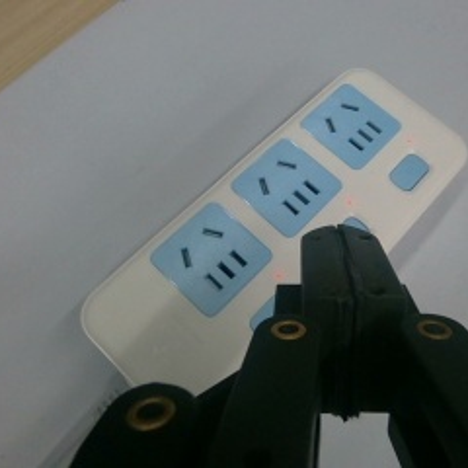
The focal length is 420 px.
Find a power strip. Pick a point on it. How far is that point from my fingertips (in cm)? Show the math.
Where the fingertips would meet: pixel (332, 262), depth ≈ 11.4 cm
Power strip: pixel (357, 162), depth ≈ 18.1 cm
Ahead = object depth − fingertip depth = 18.1 − 11.4 = 6.7 cm
Right of the fingertips ≈ 1.7 cm
Down from the fingertips ≈ -3.8 cm
Total distance = √(ahead² + right² + down²) = √(6.7² + 1.7² + (-3.8)²) = 7.9 cm
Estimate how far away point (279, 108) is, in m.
0.224
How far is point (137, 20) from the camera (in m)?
0.238
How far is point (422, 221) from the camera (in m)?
0.207
